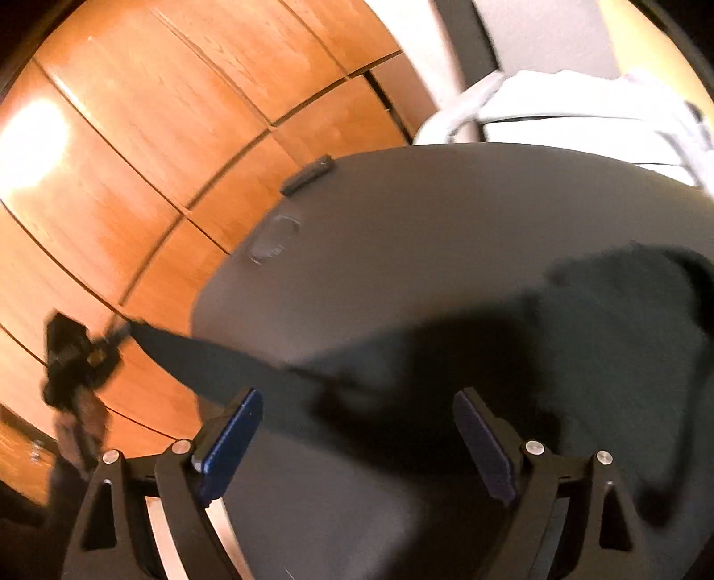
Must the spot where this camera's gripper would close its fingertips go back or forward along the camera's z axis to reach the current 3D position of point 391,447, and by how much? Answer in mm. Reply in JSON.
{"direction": "forward", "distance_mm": 47}

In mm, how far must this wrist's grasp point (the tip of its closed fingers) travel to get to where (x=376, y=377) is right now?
93

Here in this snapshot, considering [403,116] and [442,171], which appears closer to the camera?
[442,171]

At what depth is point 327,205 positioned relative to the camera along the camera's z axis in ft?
1.616

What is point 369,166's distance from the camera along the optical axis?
500 millimetres

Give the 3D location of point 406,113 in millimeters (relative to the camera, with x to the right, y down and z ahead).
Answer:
(217, -847, 949)

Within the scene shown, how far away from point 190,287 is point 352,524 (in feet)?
2.796

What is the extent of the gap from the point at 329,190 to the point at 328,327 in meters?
0.372

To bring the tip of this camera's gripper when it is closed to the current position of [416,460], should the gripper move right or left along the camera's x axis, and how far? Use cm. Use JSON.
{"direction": "right", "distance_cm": 3.9}

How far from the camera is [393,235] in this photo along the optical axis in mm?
317

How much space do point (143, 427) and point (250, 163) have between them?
3.464 feet

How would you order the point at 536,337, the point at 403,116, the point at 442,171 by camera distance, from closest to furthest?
1. the point at 536,337
2. the point at 442,171
3. the point at 403,116

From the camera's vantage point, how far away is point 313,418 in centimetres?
23.0

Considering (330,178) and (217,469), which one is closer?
(217,469)

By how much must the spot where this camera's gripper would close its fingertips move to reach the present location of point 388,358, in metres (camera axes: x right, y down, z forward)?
(0.025, 0.003, 0.095)

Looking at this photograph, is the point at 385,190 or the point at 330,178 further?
the point at 330,178

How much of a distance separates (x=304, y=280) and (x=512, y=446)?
1.112 feet

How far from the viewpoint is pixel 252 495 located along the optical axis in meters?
0.212

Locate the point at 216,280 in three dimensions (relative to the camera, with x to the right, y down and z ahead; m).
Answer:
(-0.366, -0.080, 0.655)

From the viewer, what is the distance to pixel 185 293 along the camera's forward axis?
0.773 m

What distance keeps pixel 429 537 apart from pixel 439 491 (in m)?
0.033

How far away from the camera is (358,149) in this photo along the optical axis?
3.002 feet

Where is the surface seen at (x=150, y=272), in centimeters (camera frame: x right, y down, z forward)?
(-63.8, -12.0, 67.7)

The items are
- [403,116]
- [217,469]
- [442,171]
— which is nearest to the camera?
[217,469]

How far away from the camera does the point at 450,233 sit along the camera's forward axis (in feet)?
0.871

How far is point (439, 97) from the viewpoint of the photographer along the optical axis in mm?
987

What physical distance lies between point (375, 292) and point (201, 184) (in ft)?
2.420
